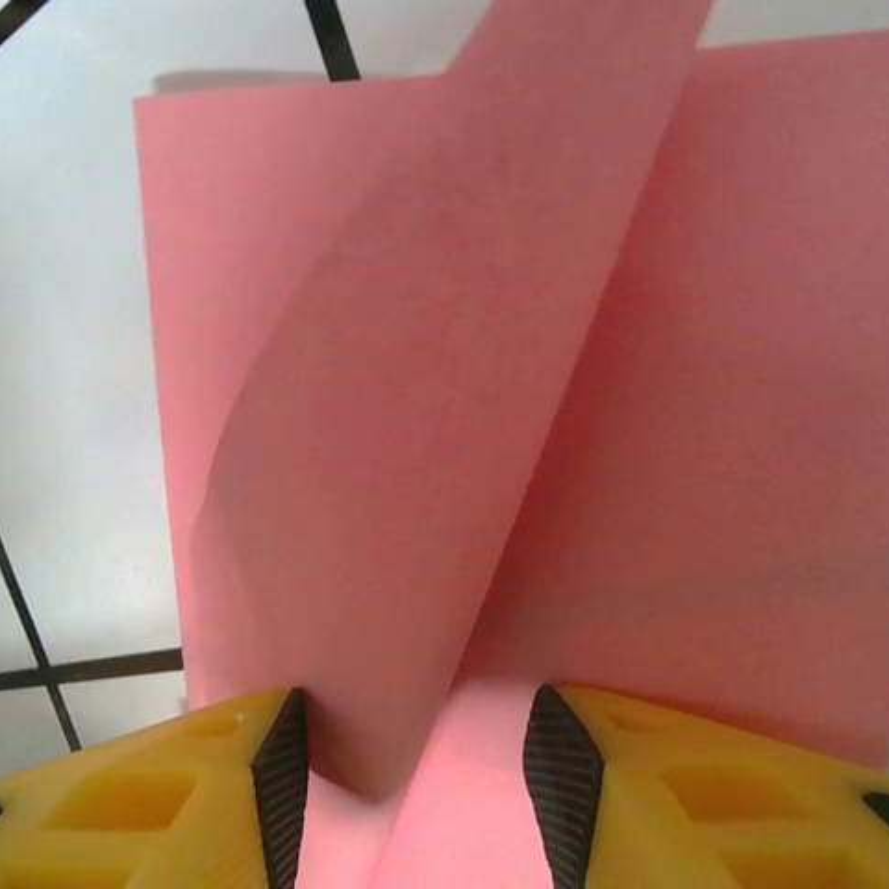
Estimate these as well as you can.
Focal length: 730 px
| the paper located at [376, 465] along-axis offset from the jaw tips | 16 millimeters. |
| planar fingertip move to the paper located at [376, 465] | 6 millimeters left, 28 millimeters up. |
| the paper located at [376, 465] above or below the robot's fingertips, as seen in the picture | Above. |
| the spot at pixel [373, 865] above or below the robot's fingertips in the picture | Below. |
